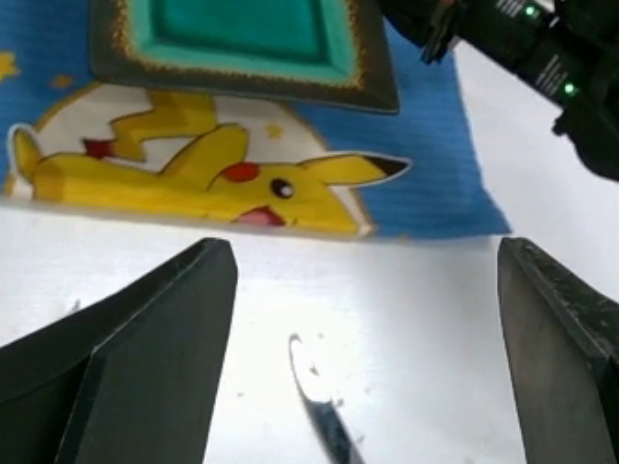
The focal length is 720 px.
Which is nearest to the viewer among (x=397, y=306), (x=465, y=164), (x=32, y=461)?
(x=32, y=461)

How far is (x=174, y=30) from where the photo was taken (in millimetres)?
448

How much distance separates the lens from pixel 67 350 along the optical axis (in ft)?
0.30

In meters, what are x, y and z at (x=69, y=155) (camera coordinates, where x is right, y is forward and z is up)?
(-0.152, 0.477, 0.050)

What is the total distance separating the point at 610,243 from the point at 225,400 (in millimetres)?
441

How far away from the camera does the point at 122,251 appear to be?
0.47 m

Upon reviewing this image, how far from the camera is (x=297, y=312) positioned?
19.97 inches

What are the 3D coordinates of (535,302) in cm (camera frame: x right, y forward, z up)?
(3.4, 10.8, -1.1)

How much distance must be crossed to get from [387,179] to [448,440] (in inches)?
8.29

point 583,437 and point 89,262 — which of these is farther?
point 89,262

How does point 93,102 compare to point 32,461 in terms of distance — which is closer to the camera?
point 32,461

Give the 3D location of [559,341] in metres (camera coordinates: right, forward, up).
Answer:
(0.033, 0.094, -0.015)

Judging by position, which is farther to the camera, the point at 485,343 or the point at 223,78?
the point at 485,343

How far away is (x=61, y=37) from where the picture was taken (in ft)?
1.68

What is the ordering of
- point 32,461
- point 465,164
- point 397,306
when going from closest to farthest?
1. point 32,461
2. point 397,306
3. point 465,164

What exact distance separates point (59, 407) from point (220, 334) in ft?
0.22

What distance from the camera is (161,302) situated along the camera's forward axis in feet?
0.36

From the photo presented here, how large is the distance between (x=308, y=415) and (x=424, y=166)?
24.8 centimetres

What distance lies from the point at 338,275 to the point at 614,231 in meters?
0.35

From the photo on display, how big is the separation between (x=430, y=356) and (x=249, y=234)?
0.532ft

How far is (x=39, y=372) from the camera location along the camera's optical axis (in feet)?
0.27

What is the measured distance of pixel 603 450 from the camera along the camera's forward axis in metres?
0.08

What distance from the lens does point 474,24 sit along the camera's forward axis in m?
0.52
